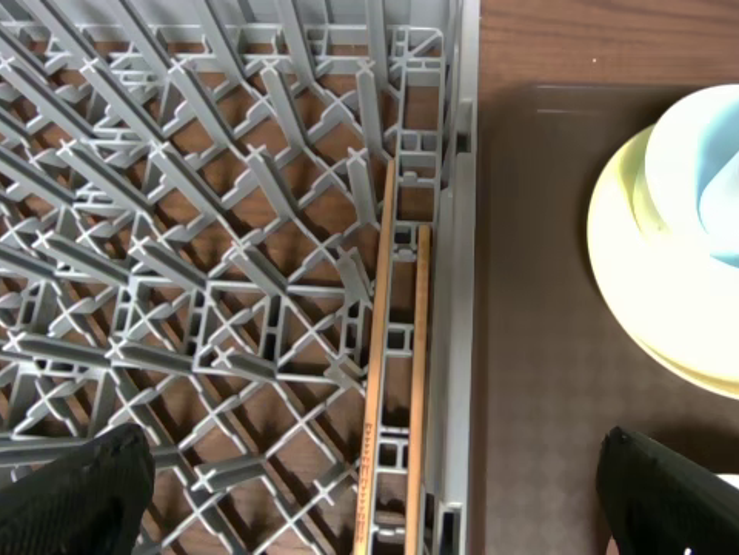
**whats closer to the camera the surface at (216,447) or the surface at (539,102)
Return JSON.**
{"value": "surface at (216,447)"}

**Is the separation between the surface at (397,232) and the camera under 9.9 in? Return JSON.**
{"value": false}

**How far is the surface at (66,215) from me, looking through this camera? Report lengths in inches. Return JSON.**
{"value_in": 13.6}

**distance from the surface at (66,215) to the surface at (245,521)? Report lengths in inches. Return JSON.**
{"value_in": 9.4}

**Estimate how far from the lens the surface at (194,232) is. Report lengths in inches. Return JSON.**
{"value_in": 13.5}

**How far do you reckon the surface at (194,232) is from the surface at (539,102)? Report lengths in inches. Return JSON.**
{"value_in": 10.3}

**Please tell me the depth of the surface at (245,521) as seen from the camera. Report lengths in inches. Return JSON.**
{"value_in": 11.6}

